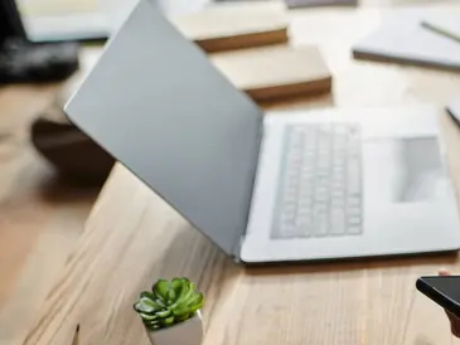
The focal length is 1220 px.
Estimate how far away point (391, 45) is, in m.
1.825
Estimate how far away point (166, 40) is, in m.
1.501
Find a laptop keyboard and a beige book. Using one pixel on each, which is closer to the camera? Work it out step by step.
Laptop keyboard: pixel (320, 183), depth: about 151.5 cm
Beige book: pixel (275, 71), depth: about 175.0 cm
Depths: 151.5 < 175.0
Answer: laptop keyboard
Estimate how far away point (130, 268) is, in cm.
141.8
